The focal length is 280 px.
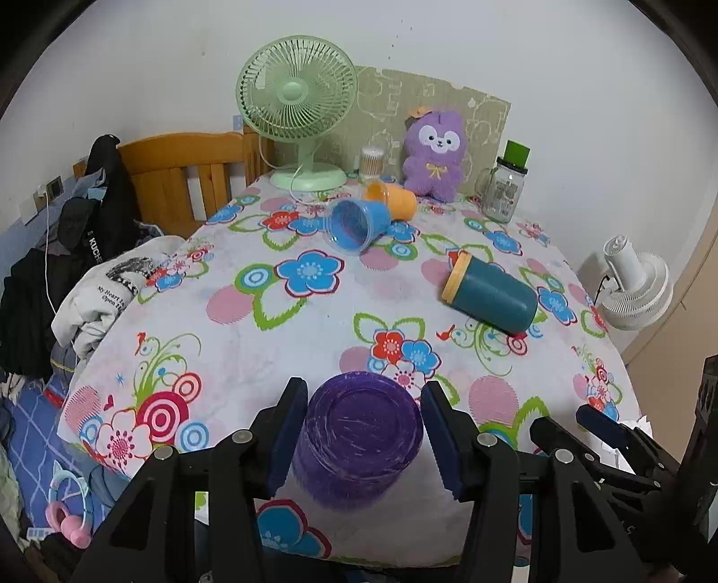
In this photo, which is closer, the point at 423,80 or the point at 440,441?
the point at 440,441

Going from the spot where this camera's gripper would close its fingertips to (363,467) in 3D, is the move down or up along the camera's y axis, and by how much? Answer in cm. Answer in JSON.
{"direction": "down", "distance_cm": 3.1}

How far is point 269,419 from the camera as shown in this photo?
0.287ft

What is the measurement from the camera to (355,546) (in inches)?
5.45

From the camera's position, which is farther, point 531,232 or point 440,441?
point 531,232

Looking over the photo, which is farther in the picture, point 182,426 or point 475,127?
point 475,127

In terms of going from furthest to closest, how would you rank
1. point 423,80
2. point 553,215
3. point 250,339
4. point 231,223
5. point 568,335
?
point 553,215 > point 423,80 > point 231,223 > point 568,335 > point 250,339

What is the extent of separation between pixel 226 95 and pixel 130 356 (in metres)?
0.680

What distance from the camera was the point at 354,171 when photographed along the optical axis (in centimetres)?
64.1

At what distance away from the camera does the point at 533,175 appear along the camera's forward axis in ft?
1.850

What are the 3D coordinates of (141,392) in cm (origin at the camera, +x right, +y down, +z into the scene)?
(-20.6, 7.5, 18.9)

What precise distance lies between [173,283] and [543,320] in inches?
19.62

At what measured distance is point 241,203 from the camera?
46.3 centimetres

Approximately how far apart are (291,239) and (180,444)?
1.010ft

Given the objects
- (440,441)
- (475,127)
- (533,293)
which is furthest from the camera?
(475,127)

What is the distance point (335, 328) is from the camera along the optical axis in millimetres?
276

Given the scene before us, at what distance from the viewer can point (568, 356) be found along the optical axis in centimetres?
28.1

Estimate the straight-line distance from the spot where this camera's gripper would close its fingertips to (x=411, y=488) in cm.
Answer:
11.2

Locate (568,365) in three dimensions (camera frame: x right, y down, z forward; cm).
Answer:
(26.0, 6.7, 27.0)

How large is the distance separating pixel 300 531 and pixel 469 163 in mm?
753

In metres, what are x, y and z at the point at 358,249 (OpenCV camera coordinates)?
(-0.003, -0.085, 0.366)

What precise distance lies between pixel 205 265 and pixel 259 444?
0.324 m

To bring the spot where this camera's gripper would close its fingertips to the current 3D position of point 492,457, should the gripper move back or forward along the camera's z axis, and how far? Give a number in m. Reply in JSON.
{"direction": "back", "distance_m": 0.065}

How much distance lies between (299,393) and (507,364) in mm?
243

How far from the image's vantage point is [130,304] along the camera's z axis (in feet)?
0.847

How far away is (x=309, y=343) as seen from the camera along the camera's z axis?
26.0 centimetres

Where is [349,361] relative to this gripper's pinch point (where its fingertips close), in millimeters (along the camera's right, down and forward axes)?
(-11, 11, 120)
